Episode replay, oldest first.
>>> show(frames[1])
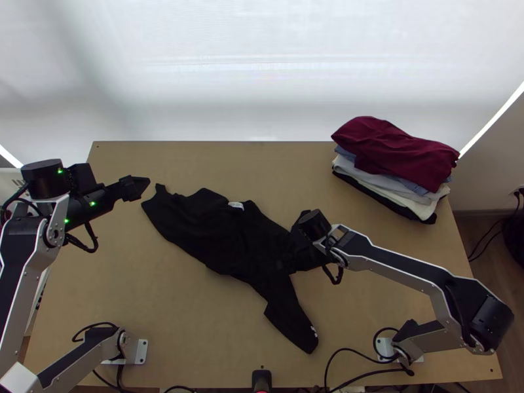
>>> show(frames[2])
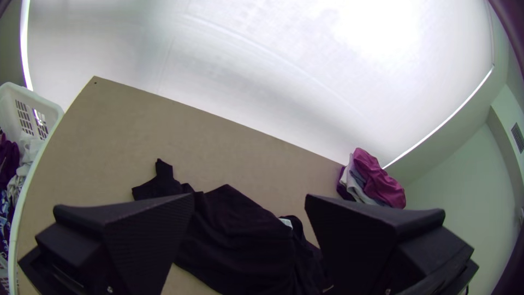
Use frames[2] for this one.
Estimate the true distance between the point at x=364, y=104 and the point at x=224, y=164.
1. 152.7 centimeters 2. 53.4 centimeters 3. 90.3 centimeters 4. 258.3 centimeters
2
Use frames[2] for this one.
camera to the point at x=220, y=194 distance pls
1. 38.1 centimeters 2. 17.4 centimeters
1
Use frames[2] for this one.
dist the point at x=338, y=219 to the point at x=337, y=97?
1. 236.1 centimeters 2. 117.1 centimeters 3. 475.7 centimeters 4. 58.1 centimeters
4
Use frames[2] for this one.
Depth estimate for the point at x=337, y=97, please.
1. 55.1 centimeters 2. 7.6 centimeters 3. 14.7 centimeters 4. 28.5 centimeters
1
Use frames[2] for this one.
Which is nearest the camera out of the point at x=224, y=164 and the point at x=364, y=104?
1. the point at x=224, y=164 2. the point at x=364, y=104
1
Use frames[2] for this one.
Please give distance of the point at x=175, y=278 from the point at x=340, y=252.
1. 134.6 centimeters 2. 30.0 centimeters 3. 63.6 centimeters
2
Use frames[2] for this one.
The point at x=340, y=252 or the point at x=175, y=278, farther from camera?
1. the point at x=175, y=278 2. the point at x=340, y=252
1
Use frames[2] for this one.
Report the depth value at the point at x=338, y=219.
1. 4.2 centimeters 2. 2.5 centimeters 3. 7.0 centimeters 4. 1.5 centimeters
3
